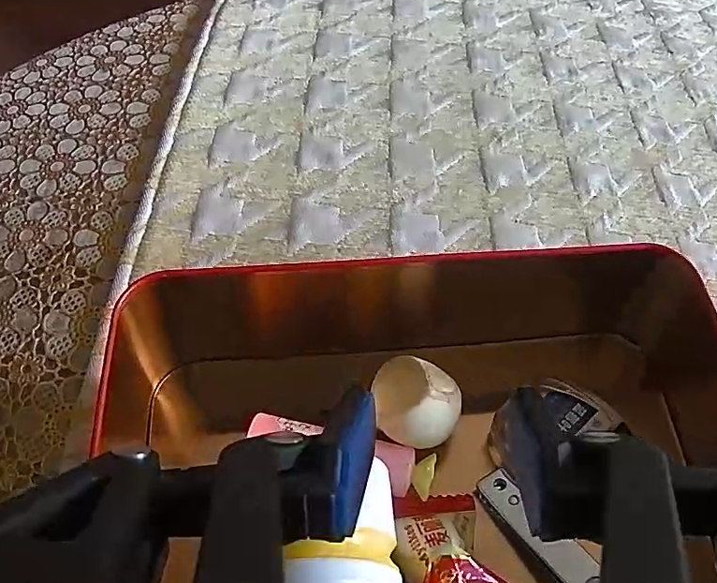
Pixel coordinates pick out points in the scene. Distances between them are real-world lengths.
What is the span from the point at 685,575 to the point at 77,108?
14.82 inches

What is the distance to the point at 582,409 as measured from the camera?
0.718ft

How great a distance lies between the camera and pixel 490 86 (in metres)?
0.36

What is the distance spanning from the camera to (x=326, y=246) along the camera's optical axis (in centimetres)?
29.4

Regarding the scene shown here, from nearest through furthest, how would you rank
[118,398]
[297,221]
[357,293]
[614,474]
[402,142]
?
[614,474]
[118,398]
[357,293]
[297,221]
[402,142]

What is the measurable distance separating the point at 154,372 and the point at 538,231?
0.17m

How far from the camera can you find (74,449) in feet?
0.78

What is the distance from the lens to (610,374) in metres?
0.24

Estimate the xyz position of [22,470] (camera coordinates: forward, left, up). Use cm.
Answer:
(23.5, 12.6, -6.7)

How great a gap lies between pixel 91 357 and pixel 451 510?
150 millimetres

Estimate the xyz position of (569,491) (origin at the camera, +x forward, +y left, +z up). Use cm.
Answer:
(9.3, -2.9, -2.8)

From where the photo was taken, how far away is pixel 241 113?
0.35m

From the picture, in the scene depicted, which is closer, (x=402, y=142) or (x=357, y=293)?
(x=357, y=293)

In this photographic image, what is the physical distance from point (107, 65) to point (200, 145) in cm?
11.0

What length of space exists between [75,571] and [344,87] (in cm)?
32.5

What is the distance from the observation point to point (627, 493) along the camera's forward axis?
81mm

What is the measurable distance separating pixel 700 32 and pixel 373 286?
13.23 inches

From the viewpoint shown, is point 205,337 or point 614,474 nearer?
point 614,474

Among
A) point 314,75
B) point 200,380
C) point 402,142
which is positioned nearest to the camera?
point 200,380

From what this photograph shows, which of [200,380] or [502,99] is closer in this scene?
[200,380]

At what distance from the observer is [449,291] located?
0.22 metres

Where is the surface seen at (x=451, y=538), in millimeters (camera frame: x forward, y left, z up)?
(197, -26, -73)

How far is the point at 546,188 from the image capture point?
0.32m
